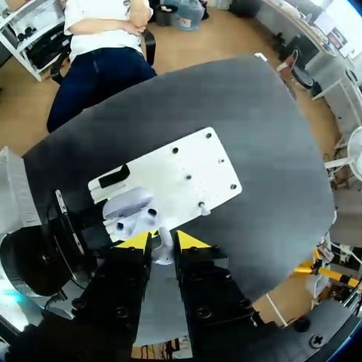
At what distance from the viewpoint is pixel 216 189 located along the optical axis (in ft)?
1.082

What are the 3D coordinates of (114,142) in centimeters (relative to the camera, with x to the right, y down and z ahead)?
(-14.4, -8.2, 31.8)

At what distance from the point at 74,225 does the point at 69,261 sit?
4.4cm

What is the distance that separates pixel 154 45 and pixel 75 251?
877mm

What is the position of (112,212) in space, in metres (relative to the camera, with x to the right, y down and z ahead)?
(-0.056, 0.027, 0.123)

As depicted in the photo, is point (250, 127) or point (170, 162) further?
point (250, 127)

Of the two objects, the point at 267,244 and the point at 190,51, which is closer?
the point at 267,244

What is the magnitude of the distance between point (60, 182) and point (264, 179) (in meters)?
0.487

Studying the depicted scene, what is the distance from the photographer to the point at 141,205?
5.34 inches

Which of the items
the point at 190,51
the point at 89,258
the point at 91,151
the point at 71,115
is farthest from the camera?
the point at 190,51

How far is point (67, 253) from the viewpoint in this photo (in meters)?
0.127

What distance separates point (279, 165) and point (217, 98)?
0.235 meters

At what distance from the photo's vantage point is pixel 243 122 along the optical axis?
357 millimetres

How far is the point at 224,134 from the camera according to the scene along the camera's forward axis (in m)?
0.348

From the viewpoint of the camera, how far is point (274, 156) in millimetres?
361

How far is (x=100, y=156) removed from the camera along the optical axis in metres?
0.312

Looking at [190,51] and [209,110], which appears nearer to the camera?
[209,110]

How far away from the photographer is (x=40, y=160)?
0.289 meters

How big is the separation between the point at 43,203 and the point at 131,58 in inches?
27.76

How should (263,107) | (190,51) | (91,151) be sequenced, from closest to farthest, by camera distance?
1. (91,151)
2. (263,107)
3. (190,51)

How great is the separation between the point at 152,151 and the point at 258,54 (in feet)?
1.752

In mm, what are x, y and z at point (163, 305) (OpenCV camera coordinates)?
(-36, 308, 303)

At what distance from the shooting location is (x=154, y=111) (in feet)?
1.093
